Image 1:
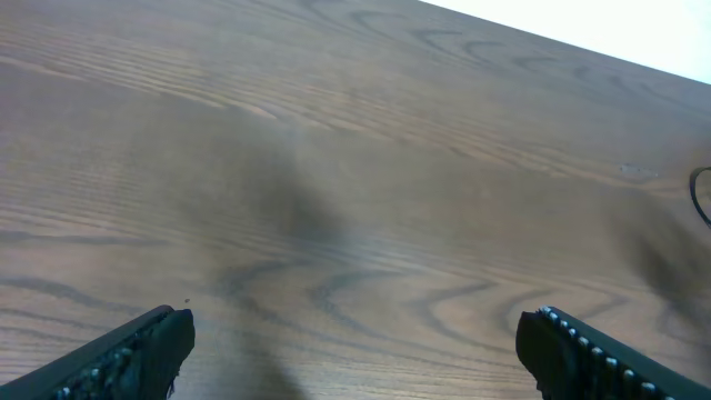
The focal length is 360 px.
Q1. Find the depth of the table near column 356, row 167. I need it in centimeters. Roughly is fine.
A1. 45

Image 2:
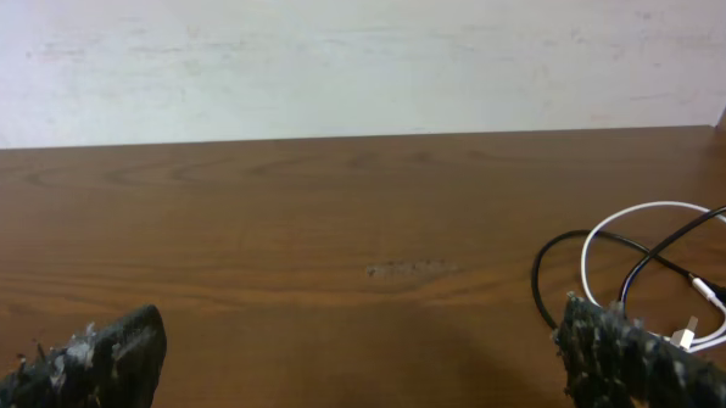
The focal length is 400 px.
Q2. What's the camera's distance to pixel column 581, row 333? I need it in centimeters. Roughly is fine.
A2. 9

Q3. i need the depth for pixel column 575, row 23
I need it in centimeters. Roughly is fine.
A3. 53

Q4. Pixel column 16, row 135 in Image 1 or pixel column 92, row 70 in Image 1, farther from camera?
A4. pixel column 92, row 70 in Image 1

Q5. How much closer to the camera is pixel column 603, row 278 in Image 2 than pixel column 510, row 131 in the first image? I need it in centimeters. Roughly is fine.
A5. 22

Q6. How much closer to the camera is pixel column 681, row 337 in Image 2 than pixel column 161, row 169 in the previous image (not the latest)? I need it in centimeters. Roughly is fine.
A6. 11

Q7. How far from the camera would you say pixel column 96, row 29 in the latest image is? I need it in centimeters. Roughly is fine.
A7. 52

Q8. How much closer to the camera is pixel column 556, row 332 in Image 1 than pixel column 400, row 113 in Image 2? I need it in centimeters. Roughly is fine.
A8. 51

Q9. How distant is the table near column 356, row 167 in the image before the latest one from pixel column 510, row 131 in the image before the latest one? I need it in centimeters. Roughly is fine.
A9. 27

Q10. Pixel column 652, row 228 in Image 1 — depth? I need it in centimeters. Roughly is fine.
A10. 54

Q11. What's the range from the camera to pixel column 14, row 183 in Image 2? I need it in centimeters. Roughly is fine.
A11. 51

